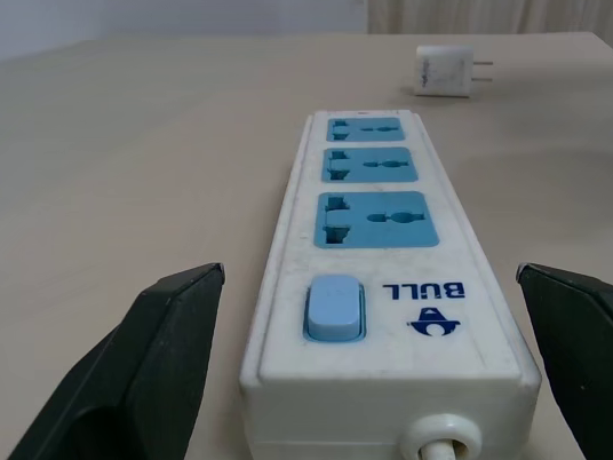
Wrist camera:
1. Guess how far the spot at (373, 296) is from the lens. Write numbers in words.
ten centimetres
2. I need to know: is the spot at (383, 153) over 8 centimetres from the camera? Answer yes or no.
yes
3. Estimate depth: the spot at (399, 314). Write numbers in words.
ten centimetres
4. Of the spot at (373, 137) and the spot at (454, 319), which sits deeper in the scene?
the spot at (373, 137)
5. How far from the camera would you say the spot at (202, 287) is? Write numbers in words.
nine centimetres
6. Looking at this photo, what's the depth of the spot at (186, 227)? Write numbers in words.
twenty-two centimetres
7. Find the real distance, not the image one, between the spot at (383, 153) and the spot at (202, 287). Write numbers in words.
eleven centimetres
